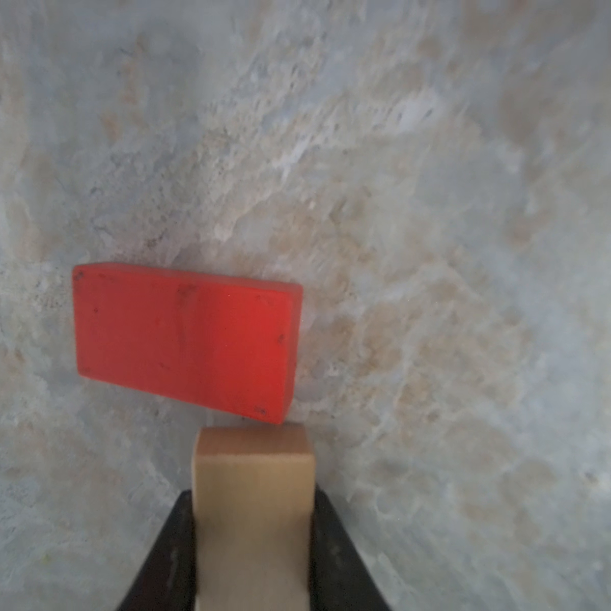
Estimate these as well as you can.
If the robot collected items in top-down order as shown in the photo, which of the wood block near (x=256, y=463) or the flat-lying red rectangular wooden block near (x=195, y=338) would be collected earlier?
Answer: the flat-lying red rectangular wooden block
If fog creeps into the image from the bottom edge, which of the flat-lying red rectangular wooden block near (x=195, y=338) or the wood block near (x=256, y=463) is swallowed first?
Answer: the wood block
